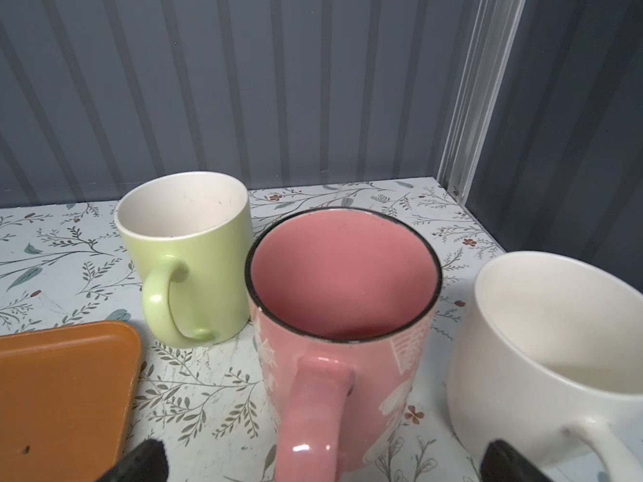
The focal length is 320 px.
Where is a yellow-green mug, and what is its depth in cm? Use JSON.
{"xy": [184, 224], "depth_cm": 24.9}
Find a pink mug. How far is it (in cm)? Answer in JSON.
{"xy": [344, 271], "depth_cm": 19.8}
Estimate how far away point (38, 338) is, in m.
0.244
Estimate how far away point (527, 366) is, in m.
0.127
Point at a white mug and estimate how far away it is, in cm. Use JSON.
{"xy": [571, 356], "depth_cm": 18.6}
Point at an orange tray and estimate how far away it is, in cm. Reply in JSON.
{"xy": [4, 415], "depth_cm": 20.5}
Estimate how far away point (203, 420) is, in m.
0.211
